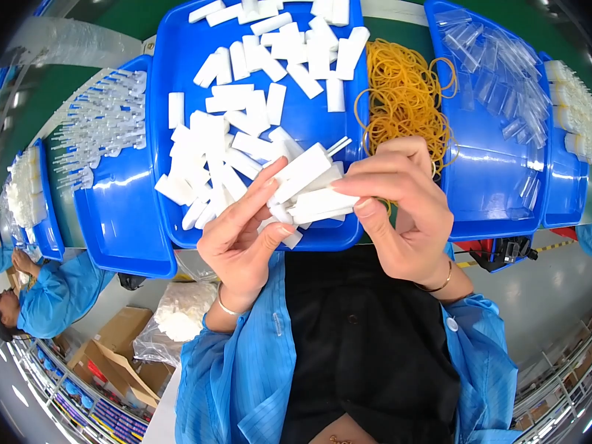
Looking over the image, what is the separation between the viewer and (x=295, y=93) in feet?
0.71

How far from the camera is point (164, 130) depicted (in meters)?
0.22

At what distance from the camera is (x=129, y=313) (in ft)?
4.31

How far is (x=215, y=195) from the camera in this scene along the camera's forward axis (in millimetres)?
250

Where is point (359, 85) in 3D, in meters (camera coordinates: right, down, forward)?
(0.062, -0.136, 0.190)

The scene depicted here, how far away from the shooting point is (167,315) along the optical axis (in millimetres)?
986

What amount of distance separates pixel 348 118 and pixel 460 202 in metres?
0.20

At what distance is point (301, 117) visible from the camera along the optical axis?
22.8cm

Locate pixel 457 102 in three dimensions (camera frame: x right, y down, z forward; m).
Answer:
(0.199, -0.151, 0.199)

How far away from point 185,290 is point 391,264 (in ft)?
4.09

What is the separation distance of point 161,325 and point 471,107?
1.46m

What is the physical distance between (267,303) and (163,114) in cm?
24.6

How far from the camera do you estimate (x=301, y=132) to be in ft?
0.77

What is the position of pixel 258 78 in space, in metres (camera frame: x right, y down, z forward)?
(-0.043, -0.159, 0.212)

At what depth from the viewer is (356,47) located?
0.17 metres

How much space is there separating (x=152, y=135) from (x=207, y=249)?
16.8cm

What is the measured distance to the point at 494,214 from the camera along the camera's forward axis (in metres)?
0.25

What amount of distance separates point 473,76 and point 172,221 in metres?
0.44
